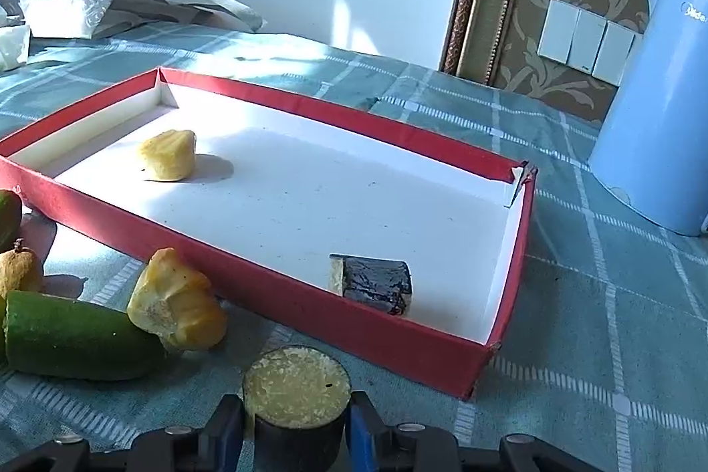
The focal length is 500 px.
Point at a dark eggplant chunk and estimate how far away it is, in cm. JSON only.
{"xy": [372, 276], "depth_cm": 21.3}
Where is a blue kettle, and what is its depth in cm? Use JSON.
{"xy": [690, 109], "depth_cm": 31.9}
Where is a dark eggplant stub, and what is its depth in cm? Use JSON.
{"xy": [297, 414], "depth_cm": 13.0}
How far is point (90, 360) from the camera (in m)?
0.19
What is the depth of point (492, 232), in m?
0.31
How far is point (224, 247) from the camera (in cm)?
27.1
